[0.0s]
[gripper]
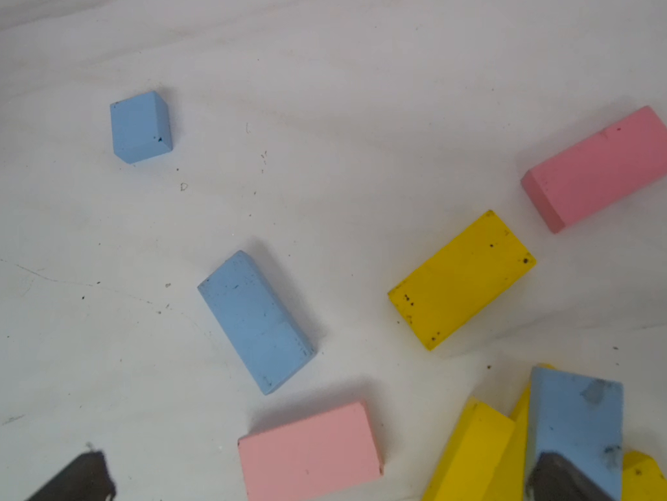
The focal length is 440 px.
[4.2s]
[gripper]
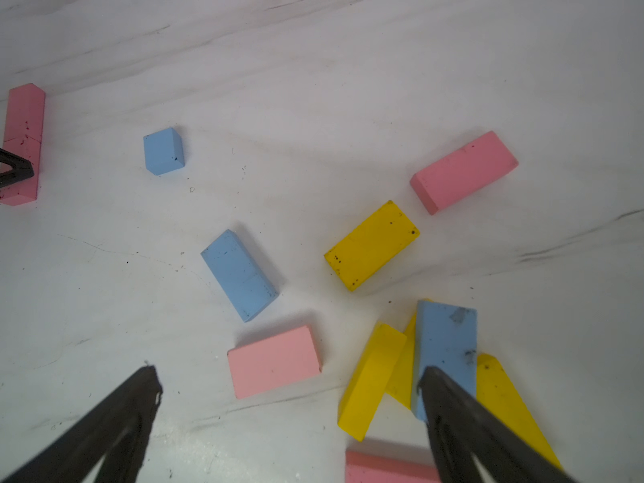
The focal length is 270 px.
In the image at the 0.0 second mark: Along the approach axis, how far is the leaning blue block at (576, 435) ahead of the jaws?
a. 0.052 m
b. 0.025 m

a. 0.052 m

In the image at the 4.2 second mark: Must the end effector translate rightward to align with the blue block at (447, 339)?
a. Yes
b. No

a. Yes

